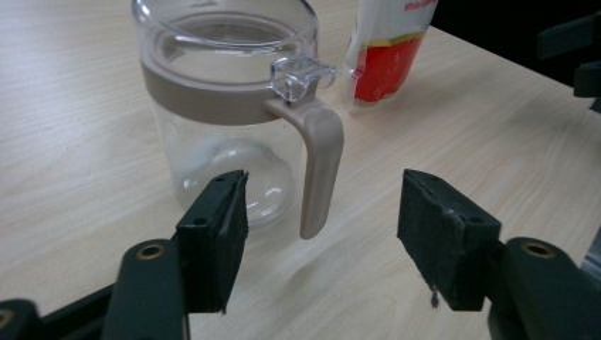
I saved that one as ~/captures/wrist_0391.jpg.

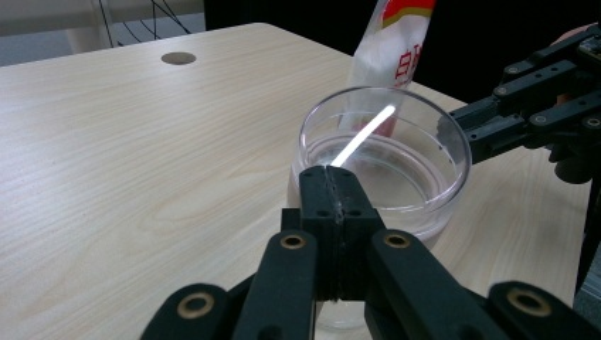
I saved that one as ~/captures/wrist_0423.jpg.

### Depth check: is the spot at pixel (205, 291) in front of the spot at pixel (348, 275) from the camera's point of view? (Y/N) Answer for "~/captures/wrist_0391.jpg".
Y

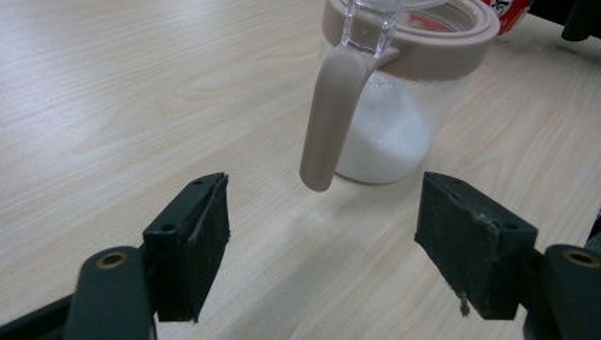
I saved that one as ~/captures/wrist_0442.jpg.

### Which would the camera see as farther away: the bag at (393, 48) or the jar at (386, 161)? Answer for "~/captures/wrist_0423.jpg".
bag

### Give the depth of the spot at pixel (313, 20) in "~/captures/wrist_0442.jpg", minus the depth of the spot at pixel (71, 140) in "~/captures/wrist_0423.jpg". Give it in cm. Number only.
5.0

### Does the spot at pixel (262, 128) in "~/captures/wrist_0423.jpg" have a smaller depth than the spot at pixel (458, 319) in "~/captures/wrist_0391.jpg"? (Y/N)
N

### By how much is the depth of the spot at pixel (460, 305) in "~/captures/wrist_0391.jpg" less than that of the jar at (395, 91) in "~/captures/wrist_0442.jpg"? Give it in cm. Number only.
6.2

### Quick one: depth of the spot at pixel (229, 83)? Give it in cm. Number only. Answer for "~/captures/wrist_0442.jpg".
24.3

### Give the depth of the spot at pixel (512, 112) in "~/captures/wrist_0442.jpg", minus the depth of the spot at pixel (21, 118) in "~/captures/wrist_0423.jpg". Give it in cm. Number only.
-4.1

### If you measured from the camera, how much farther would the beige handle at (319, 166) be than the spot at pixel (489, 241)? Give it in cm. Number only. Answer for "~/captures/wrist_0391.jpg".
5.4

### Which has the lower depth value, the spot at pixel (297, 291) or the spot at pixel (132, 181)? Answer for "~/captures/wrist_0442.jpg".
spot at pixel (297, 291)

